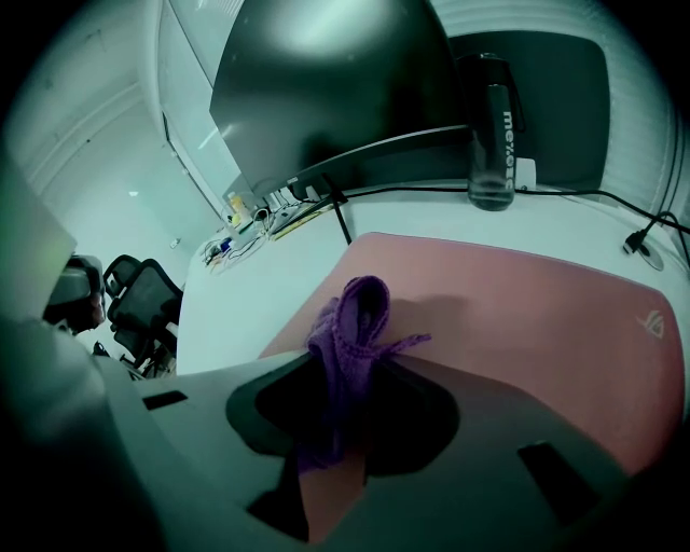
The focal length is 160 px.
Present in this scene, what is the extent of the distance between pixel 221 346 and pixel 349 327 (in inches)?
9.45

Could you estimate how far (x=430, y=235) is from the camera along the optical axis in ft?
0.647

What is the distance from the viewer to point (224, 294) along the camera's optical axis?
1.055ft

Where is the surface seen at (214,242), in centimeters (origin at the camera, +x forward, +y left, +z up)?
(106.4, 102.5, 23.3)

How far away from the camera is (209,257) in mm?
722

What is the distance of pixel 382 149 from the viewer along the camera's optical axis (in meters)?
0.155

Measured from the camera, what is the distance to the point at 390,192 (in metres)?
0.348

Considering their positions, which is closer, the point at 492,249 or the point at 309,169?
the point at 492,249

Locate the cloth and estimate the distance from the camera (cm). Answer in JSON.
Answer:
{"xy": [350, 329], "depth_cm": 8.7}

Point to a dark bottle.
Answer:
(493, 129)

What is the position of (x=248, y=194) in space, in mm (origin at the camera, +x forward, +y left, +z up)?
(792, 546, 436)

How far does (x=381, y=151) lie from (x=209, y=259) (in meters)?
0.832

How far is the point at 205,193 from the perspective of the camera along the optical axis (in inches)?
68.45

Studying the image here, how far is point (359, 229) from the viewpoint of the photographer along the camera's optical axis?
0.281 metres

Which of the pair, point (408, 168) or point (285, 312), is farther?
point (408, 168)

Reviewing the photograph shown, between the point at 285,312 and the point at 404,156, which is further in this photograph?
the point at 404,156

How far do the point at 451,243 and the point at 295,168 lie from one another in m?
0.291

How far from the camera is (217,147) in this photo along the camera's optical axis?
67.4 centimetres

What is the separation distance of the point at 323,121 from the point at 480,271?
0.840ft
